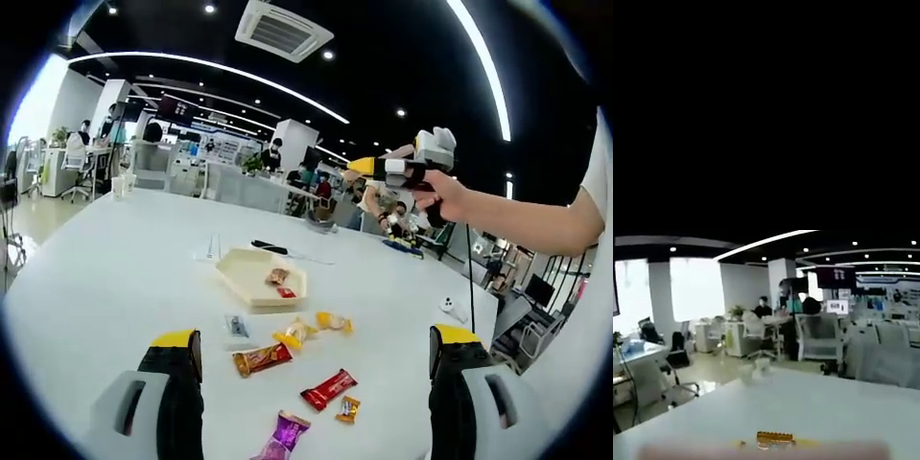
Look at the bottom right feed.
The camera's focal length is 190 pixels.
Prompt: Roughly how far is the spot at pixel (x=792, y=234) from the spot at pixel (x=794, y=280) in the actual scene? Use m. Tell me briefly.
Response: ~1.04 m

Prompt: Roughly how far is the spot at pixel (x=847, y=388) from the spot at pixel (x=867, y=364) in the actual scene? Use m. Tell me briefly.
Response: ~0.19 m

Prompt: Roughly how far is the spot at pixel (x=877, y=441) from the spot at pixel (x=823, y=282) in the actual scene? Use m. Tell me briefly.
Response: ~2.52 m

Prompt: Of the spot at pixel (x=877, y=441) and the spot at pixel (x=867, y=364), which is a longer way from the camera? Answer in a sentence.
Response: That's the spot at pixel (x=867, y=364).

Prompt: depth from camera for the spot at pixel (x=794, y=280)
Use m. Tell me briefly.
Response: About 3.77 m from the camera.

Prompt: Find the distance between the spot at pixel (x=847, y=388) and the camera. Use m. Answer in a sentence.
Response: It's 0.78 m away.

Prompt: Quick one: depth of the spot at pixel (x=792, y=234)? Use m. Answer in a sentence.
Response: That's 3.60 m.

